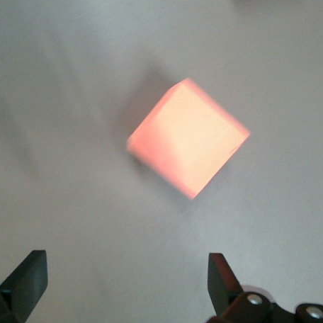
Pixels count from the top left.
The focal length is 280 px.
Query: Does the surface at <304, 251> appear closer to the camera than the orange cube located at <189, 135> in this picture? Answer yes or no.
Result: No.
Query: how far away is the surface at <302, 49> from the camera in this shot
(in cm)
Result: I'd say 25.2 cm.
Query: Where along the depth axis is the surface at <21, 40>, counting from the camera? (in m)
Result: Depth: 0.221 m.
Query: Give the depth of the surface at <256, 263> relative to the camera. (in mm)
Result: 283 mm or so.
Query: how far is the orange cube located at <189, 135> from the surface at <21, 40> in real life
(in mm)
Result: It comes to 162 mm.
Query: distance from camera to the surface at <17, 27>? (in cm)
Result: It's roughly 21.9 cm from the lens.
